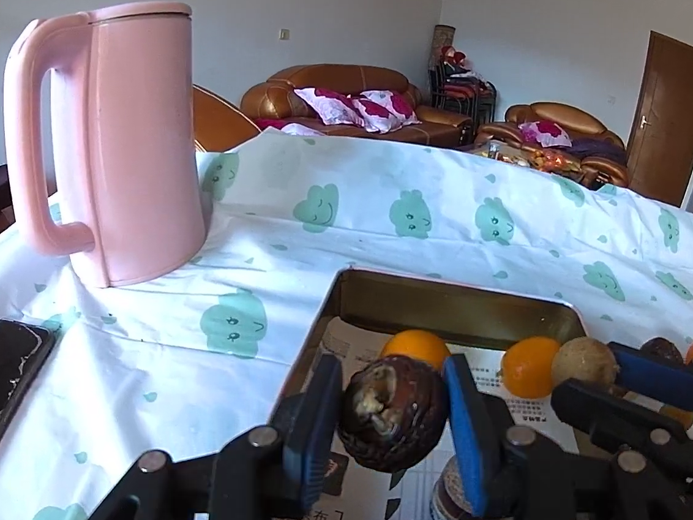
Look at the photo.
(1) Do you know how wide the dark wrinkled fruit @ <390, 415> is? Report lengths in centimeters. Tell me briefly.
Solution: Probably around 3.1 centimetres.
(2) which is nearer, the tin @ <452, 302> or the dark wrinkled fruit @ <390, 415>
Tell me briefly.
Solution: The dark wrinkled fruit, by the look of it.
